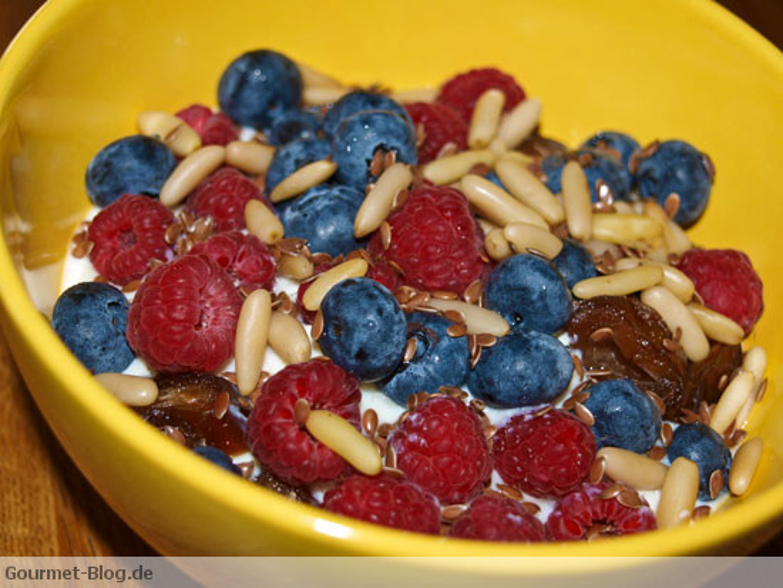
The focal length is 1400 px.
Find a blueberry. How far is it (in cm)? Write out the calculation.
Pixel: (521, 370)
Edges: (469, 383), (571, 359)
Size in the image = sqrt((571 - 469)**2 + (383 - 359)**2) = 105 px
Physical size ~ 1.6 cm
Depth = focal length * physical size / size in the image = 1400 * 1.6 / 105 = 21.3 cm
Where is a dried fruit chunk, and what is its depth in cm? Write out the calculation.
Pixel: (198, 410)
Edges: (155, 382), (244, 434)
Size in the image = sqrt((244 - 155)**2 + (434 - 382)**2) = 103 px
Physical size ~ 1.5 cm
Depth = focal length * physical size / size in the image = 1400 * 1.5 / 103 = 20.4 cm
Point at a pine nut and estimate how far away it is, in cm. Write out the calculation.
Pixel: (252, 339)
Edges: (244, 395), (259, 289)
Size in the image = sqrt((259 - 244)**2 + (395 - 289)**2) = 107 px
Physical size ~ 1.6 cm
Depth = focal length * physical size / size in the image = 1400 * 1.6 / 107 = 20.9 cm
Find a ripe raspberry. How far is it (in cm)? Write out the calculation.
Pixel: (292, 436)
Edges: (279, 477), (325, 362)
Size in the image = sqrt((325 - 279)**2 + (477 - 362)**2) = 124 px
Physical size ~ 1.7 cm
Depth = focal length * physical size / size in the image = 1400 * 1.7 / 124 = 19.2 cm
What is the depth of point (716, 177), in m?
0.25
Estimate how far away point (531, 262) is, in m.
0.21
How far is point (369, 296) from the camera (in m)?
0.20
